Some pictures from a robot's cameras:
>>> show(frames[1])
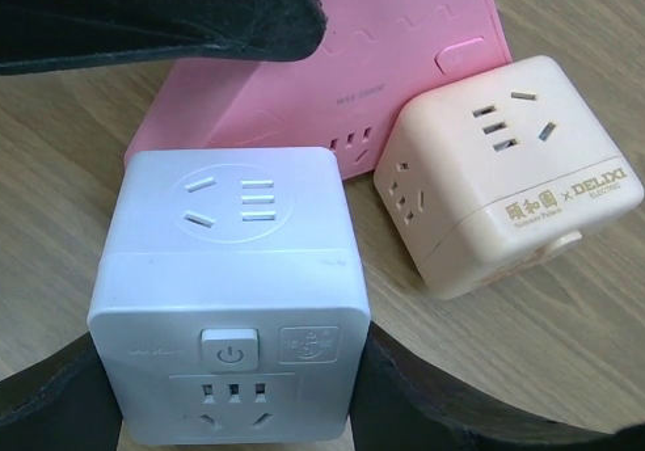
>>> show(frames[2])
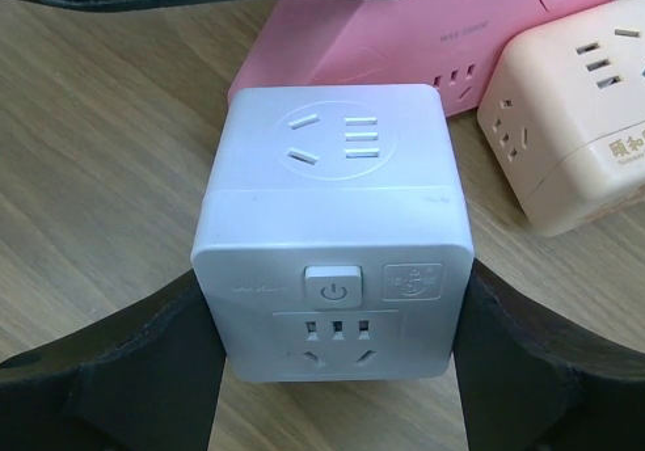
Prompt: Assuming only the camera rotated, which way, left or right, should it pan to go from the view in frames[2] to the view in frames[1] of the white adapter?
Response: Right

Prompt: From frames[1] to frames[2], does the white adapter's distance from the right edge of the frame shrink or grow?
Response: Shrink

